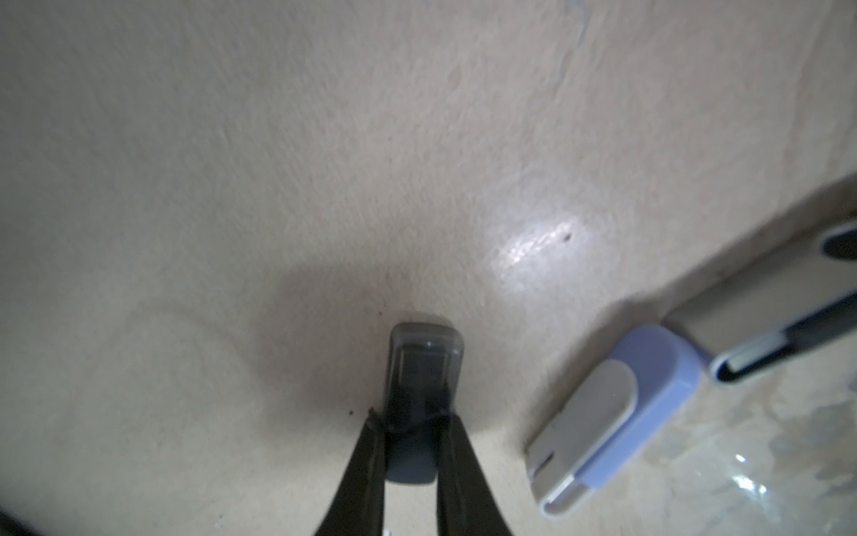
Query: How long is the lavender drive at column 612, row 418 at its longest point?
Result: ~2.3 inches
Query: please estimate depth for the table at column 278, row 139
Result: ~2.3 inches
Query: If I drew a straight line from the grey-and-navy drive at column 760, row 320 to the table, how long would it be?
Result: ~4.4 inches
